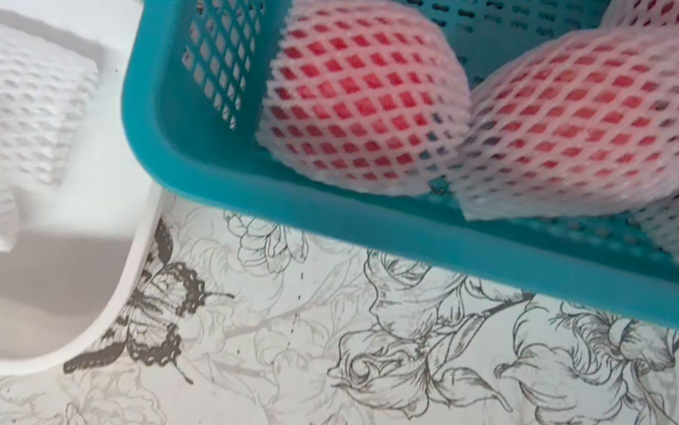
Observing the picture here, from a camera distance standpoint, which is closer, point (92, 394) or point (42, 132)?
point (42, 132)

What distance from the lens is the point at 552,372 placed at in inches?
11.45

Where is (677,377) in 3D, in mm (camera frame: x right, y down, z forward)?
(170, 78, 301)

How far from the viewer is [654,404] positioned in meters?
0.30

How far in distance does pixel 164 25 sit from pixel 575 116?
168mm

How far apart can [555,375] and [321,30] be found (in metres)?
0.20

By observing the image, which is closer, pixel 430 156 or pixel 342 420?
pixel 430 156

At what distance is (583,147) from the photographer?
22.8cm

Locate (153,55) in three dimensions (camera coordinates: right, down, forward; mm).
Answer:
(-67, -52, 172)

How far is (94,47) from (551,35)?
257 mm

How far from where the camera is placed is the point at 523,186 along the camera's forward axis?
244 mm

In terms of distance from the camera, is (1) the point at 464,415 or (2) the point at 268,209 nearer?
(2) the point at 268,209

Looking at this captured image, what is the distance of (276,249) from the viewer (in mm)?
275

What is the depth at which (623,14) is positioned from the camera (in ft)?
0.91

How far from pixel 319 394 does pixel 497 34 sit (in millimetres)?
211

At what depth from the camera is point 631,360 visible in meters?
0.30

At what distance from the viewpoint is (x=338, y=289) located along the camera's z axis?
0.28m

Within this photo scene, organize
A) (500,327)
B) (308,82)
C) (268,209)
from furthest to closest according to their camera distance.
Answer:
(500,327) > (308,82) > (268,209)

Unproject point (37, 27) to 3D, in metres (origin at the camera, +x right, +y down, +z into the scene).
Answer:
(-0.154, -0.088, 0.237)

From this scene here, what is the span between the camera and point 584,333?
11.67 inches

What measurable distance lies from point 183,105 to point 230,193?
0.158 ft

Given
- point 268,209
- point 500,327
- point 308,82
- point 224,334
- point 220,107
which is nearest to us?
point 268,209

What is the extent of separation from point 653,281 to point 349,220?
0.10 metres
